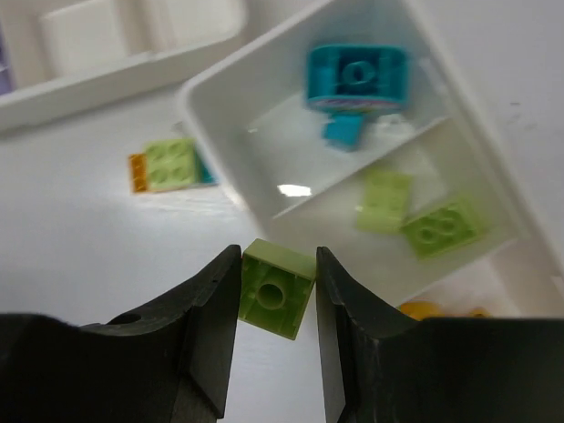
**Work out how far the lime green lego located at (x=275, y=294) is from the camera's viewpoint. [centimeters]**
About 14.0 centimeters.

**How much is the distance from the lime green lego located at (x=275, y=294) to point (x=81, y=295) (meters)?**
roughly 0.247 meters

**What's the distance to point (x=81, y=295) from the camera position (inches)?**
Close to 12.3 inches.

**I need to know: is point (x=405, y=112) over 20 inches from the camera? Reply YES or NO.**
NO

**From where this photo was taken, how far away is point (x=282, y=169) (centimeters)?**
Its depth is about 29.0 centimeters.

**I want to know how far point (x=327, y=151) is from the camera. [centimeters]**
It's 28.5 centimeters away.

